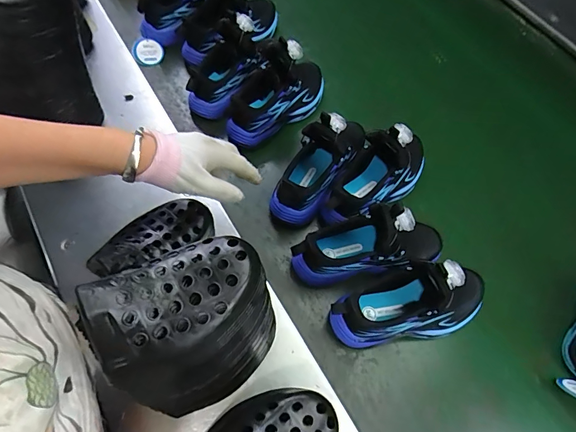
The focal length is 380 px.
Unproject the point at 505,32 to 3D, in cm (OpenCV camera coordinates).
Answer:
(47.8, -40.2, 84.5)

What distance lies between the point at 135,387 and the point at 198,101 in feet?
1.542

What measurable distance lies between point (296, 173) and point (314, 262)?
0.552ft

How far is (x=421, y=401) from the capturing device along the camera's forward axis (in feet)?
1.593

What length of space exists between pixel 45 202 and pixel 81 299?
14.56 inches

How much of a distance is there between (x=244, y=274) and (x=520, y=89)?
770mm

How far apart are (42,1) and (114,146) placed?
25.0 cm

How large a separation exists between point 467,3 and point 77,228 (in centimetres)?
89.9

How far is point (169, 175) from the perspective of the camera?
0.382 meters

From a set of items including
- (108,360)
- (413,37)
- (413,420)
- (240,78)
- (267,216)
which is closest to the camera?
(108,360)

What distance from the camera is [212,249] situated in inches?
13.14

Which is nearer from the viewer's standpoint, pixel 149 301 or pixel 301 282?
pixel 149 301

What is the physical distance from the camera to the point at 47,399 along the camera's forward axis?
25.9cm

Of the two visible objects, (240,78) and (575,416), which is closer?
(575,416)

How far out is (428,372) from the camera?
501 millimetres

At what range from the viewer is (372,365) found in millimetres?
496

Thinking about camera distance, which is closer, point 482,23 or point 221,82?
point 221,82

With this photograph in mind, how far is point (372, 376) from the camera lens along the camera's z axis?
1.611 feet

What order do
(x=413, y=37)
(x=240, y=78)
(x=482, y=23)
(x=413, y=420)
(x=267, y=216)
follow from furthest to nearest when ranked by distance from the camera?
(x=413, y=37), (x=482, y=23), (x=240, y=78), (x=267, y=216), (x=413, y=420)

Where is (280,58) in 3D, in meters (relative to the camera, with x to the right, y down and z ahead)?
(-0.012, -0.242, 0.592)

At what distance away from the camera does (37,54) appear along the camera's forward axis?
47.1 cm

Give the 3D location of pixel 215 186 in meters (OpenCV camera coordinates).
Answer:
(-0.078, -0.031, 0.412)

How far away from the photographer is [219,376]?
36.4 centimetres
